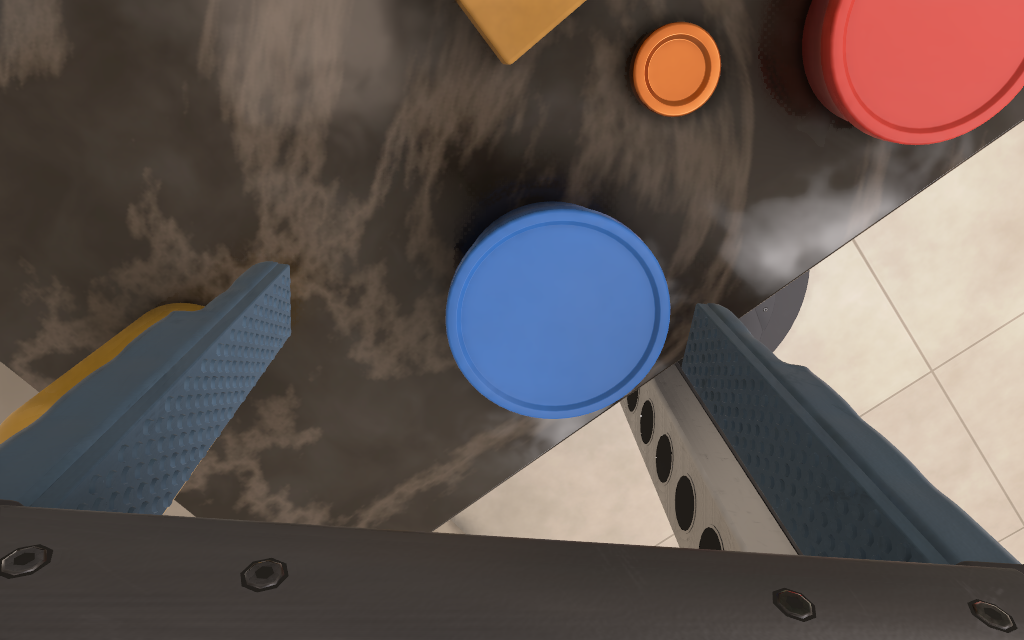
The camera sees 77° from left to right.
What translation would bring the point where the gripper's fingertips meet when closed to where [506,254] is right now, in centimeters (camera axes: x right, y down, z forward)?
(0.3, -2.9, 7.7)

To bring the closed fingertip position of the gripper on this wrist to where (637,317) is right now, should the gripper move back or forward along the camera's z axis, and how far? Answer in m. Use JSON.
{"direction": "forward", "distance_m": 0.091}

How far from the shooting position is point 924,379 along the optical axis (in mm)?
1272

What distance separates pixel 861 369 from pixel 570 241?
46.53 inches

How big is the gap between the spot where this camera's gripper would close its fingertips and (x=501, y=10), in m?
0.121

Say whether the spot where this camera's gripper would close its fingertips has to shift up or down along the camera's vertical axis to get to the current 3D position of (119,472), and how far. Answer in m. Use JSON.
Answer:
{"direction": "down", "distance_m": 0.026}

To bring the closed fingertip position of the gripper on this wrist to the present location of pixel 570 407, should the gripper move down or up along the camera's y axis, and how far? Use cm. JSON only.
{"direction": "down", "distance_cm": 4.3}

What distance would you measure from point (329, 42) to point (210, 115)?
66mm

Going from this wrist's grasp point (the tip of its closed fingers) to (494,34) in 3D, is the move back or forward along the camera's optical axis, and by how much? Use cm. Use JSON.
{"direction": "forward", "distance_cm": 3.7}

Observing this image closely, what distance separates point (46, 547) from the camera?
6.8 centimetres

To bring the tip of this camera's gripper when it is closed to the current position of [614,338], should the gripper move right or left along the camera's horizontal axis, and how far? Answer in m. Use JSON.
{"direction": "right", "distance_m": 0.054}

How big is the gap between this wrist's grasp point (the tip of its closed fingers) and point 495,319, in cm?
8.8

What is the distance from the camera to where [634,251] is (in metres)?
0.286

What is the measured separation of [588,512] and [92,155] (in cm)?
121.2

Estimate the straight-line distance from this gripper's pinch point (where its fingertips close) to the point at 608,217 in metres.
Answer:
0.099

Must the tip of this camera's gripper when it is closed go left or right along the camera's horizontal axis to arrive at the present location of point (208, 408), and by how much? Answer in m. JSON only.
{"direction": "left", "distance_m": 0.062}

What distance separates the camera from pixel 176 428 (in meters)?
0.127

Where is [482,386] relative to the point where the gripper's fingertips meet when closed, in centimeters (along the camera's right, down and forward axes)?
(-0.8, 3.2, 9.9)

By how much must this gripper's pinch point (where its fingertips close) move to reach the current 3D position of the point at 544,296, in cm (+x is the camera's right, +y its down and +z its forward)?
(2.1, -1.0, 8.5)

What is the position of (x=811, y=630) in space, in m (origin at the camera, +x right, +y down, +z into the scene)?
(0.032, 0.034, 0.069)
